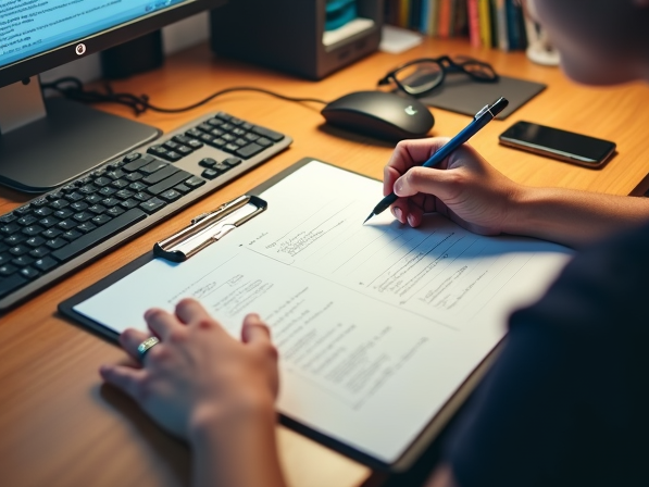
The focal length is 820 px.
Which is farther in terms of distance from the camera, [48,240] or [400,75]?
[400,75]

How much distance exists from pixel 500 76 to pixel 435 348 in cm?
73

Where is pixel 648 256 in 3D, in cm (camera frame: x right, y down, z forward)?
(21, 1, 52)

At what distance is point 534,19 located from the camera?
0.75 m

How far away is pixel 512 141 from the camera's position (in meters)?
1.10

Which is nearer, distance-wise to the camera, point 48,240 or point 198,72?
point 48,240

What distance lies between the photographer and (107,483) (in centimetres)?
61

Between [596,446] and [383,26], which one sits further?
[383,26]

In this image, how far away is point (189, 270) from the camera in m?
0.84

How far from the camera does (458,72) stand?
52.5 inches

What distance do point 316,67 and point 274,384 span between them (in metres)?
0.74

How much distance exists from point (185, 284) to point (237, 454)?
0.25 m

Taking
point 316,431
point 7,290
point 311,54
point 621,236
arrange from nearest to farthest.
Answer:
1. point 621,236
2. point 316,431
3. point 7,290
4. point 311,54

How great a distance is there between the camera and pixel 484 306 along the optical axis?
0.78 metres

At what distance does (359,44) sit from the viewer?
1.38 metres

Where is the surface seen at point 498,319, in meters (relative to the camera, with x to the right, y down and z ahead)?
(0.16, 0.07, 0.76)

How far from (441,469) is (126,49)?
918mm

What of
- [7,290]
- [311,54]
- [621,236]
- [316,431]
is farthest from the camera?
[311,54]

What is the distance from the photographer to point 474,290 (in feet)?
2.63

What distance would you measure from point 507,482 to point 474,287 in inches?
11.4

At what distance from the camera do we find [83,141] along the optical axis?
1.06 m

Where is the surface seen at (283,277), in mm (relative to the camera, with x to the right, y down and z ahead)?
(-41, 34, 821)

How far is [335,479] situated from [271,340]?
16 centimetres
